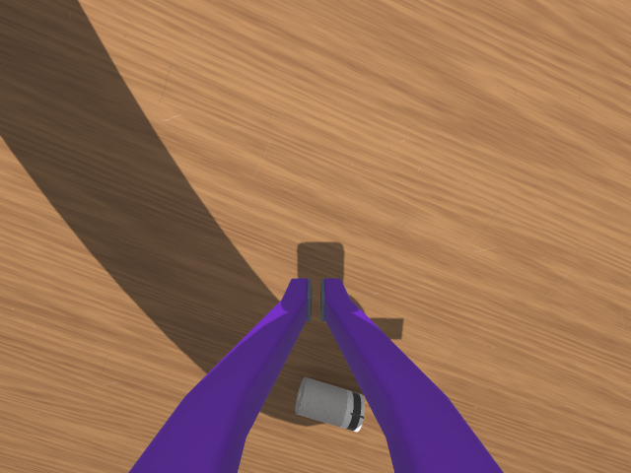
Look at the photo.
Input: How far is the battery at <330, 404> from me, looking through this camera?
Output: 19.3 centimetres
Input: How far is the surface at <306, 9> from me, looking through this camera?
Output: 14.6 centimetres
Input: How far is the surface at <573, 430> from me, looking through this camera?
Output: 22.1 centimetres
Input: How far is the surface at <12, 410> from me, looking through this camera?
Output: 23.4 centimetres
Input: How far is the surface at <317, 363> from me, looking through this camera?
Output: 21.0 centimetres
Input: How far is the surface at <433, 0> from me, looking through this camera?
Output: 14.3 centimetres
